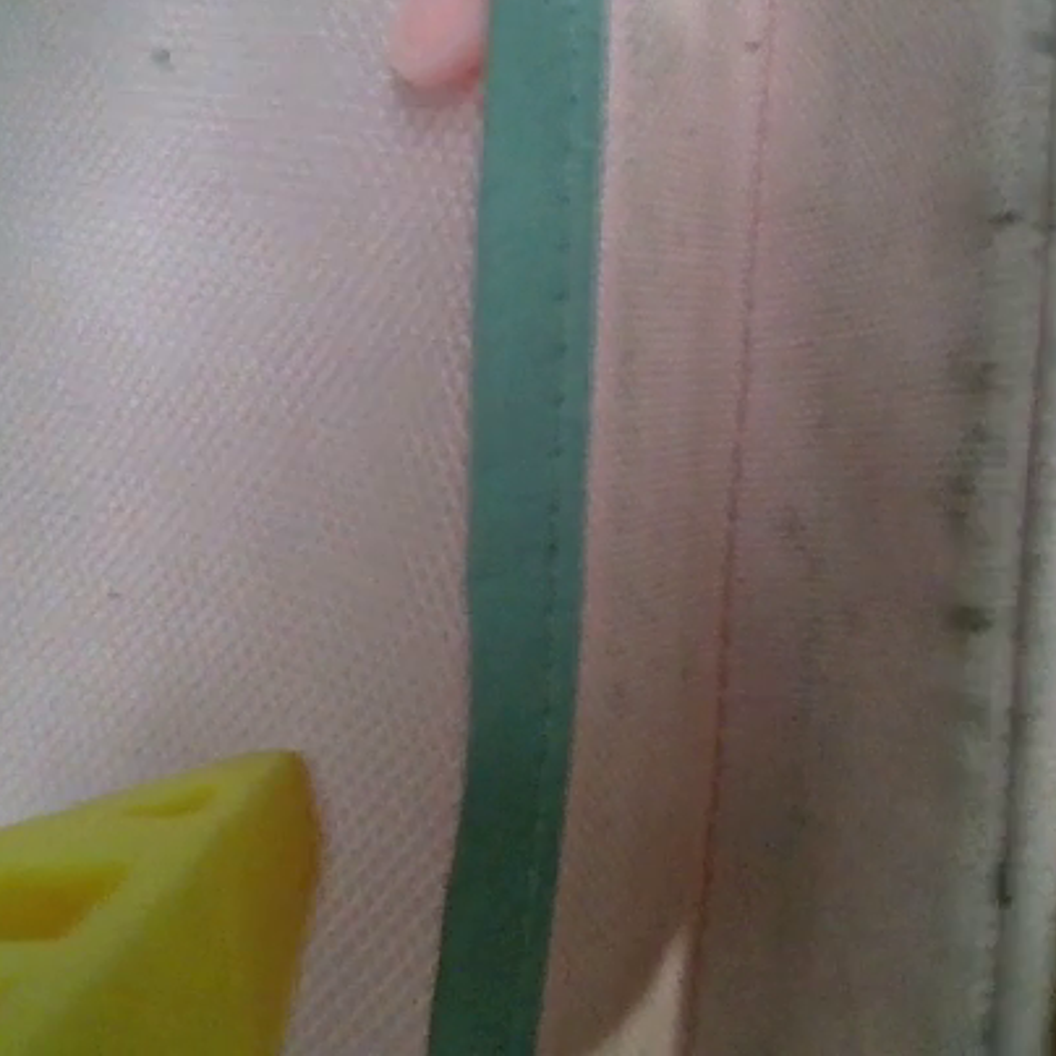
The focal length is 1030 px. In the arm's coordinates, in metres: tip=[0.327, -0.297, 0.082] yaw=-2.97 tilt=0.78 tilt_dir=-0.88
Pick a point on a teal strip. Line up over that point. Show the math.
Teal strip: pixel (479, 997)
Spot straight below the gripper: (642, 812)
Offset right in the image ≈ -0.013 m
Offset up in the image ≈ -0.016 m
Image right, in the arm's axes = (cos(yaw), sin(yaw)) = (cos(-2.97), sin(-2.97)) = (-0.985, -0.171)
Image up, in the arm's axes = (-sin(yaw), cos(yaw)) = (0.171, -0.985)
Move = offset right · image right + offset up · image up = -0.013 · (-0.985, -0.171) + (-0.016) · (0.171, -0.985) = (0.010, 0.018) m
Target = tip + move = (0.327, -0.297) + (0.010, 0.018) = (0.337, -0.279) m
Distance to move = √(0.010² + 0.018²) = 0.021 m
Lined up to begin with (within 0.02 m)? 0.021 ≥ 0.02, so no
